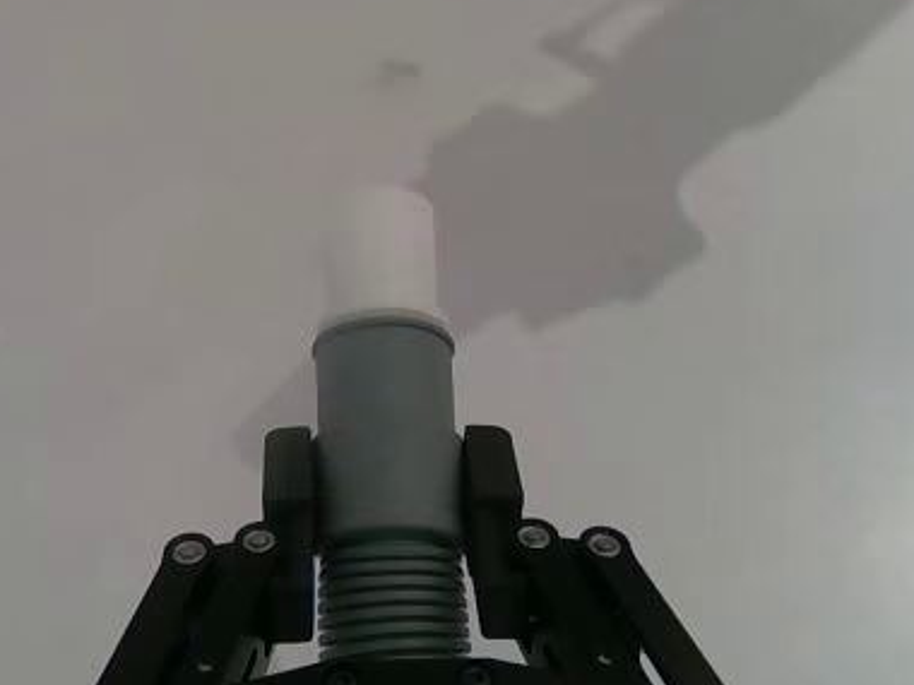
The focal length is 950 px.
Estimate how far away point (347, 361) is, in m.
0.17
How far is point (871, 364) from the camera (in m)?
0.27
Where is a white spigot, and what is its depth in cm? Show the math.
Location: (378, 258)
Edge pixels: (331, 257), (435, 255)
Apparent span = sqrt((435 - 331)**2 + (257 - 255)**2) = 104 px
True span ~ 2.0 cm
Depth = focal length * true span / apparent span = 950 * 2.0 / 104 = 18.3 cm
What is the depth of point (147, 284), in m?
0.35
